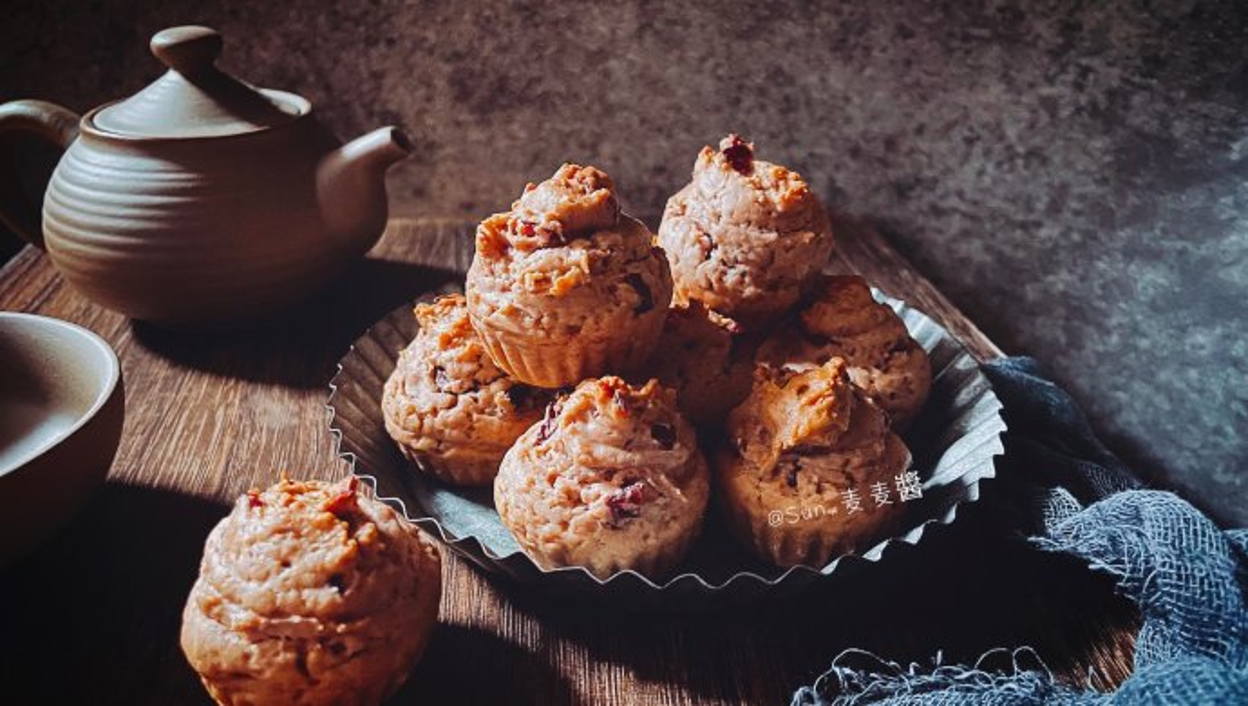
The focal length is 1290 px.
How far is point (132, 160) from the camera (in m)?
0.484
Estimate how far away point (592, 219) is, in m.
0.394
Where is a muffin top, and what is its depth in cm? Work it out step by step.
Position in the image: (312, 562)
Edge pixels: (201, 571), (436, 553)
Size in pixels = sqrt((436 - 201)**2 + (571 - 553)**2) = 236 px
Real size ~ 6.0 cm
Distance from the camera = focal length * real size / size in pixels = 1290 * 6.0 / 236 = 32.8 cm
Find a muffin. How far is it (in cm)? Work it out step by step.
Position in the image: (567, 283)
Edge pixels: (563, 386), (570, 165)
Size in pixels = sqrt((570 - 563)**2 + (386 - 165)**2) = 221 px
Real size ~ 6.7 cm
Distance from the camera = focal length * real size / size in pixels = 1290 * 6.7 / 221 = 39.1 cm
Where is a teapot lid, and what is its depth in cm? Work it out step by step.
Position in the image: (196, 95)
Edge pixels: (98, 111), (306, 104)
Size in pixels = sqrt((306 - 98)**2 + (111 - 104)**2) = 208 px
Real size ~ 7.9 cm
Distance from the camera = focal length * real size / size in pixels = 1290 * 7.9 / 208 = 49.0 cm
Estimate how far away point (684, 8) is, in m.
0.661
